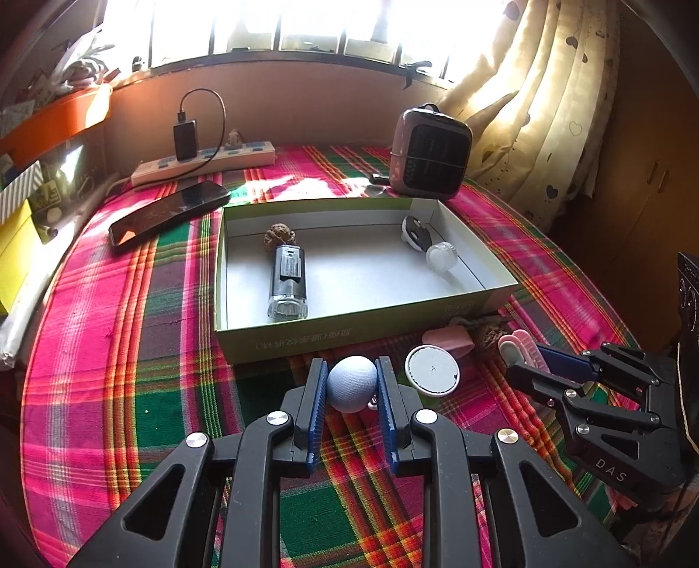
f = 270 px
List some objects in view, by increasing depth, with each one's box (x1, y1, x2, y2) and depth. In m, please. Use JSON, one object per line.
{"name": "round white device", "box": [405, 345, 460, 398], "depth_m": 0.143}
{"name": "green white box", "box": [214, 198, 519, 364], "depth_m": 0.226}
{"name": "black smartphone", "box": [109, 180, 230, 253], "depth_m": 0.227}
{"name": "round white device", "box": [401, 215, 433, 253], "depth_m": 0.261}
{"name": "black portable speaker", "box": [390, 105, 473, 199], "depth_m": 0.320}
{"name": "black charger", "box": [173, 108, 198, 162], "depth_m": 0.321}
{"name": "power strip", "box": [131, 142, 276, 189], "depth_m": 0.375}
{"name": "black smartphone", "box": [369, 173, 391, 186], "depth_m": 0.392}

